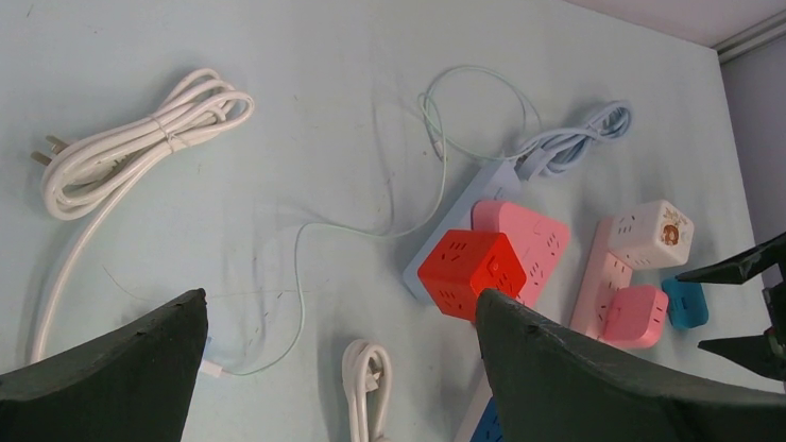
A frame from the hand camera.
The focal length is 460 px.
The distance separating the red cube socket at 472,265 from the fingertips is 9.5 inches.
